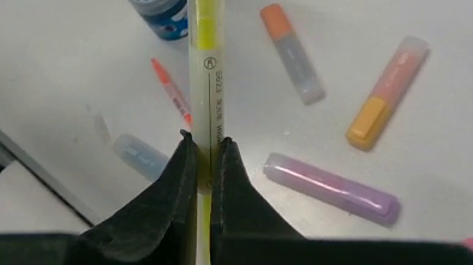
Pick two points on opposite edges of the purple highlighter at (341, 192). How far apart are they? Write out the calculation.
Physical size ≈ 12.0 cm
Edge pixels: (266, 164), (398, 214)
Size in pixels = √((398 - 266)² + (214 - 164)²) = 141 px
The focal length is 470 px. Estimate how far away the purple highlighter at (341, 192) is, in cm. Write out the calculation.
Distance from the camera = focal length × physical size / size in pixels = 470 × 12.0 / 141 = 40.0 cm
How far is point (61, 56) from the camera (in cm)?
59.2
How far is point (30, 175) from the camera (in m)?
0.516
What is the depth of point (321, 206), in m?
0.408
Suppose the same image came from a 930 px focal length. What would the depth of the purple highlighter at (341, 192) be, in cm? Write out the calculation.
Distance from the camera = focal length × physical size / size in pixels = 930 × 12.0 / 141 = 79.1 cm
